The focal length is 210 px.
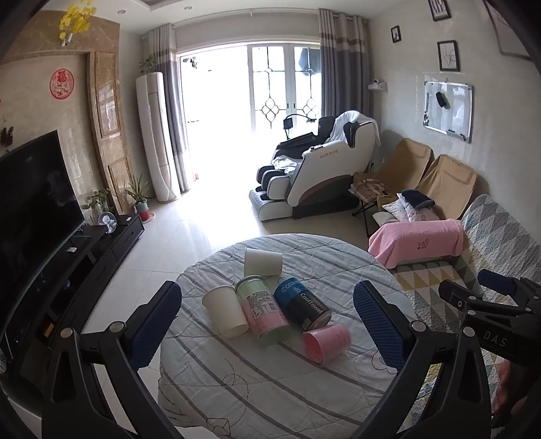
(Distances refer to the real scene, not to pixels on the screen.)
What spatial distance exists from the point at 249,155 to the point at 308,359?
2976mm

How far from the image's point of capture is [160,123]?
82.81 inches

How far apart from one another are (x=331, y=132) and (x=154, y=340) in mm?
2499

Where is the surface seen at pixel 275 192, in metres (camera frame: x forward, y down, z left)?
(1.922, -0.272, -0.091)

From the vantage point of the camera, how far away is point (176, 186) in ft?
8.64

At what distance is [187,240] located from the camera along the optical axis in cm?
184.4

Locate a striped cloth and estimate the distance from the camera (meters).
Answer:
(271, 388), 0.263 meters

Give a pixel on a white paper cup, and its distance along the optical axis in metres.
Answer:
[225, 316], 0.342 metres

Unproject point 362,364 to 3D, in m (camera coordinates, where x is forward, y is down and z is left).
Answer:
(0.280, 0.257, -0.174)

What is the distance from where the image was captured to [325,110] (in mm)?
2282

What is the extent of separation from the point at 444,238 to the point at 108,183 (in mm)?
2773

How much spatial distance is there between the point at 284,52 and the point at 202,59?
4.196ft

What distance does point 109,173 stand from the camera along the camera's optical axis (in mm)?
1658

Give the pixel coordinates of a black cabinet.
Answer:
(85, 257)

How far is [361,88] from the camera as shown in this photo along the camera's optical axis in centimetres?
208.7

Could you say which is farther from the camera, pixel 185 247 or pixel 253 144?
pixel 253 144

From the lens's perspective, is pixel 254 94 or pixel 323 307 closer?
pixel 323 307

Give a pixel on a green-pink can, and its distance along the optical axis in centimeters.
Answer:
(262, 309), 34.4 centimeters

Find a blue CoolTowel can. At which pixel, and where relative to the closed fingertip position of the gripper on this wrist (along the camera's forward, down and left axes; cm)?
(301,306), offset (22.5, 11.8, -6.5)

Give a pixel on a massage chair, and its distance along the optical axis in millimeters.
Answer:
(318, 176), 1808 millimeters

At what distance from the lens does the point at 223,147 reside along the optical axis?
121.93 inches

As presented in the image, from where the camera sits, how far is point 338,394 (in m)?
0.24

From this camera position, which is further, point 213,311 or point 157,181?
point 157,181
